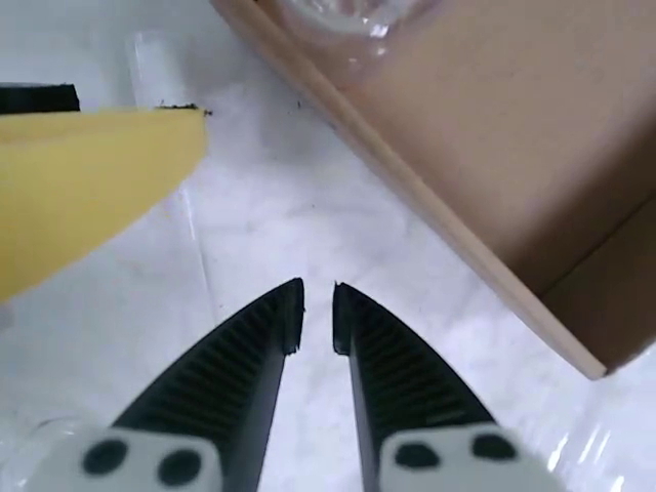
The z-distance from the camera to the box wall at <493, 134> is 17.9 cm.
The distance between the camera and pixel <256, 398> comes out to 9.7 cm.
From the viewpoint of this photo, pixel <154, 246> is 18.0 cm away.
The vector from the box wall at <493, 134> to pixel <575, 236> has a length of 5.3 cm.
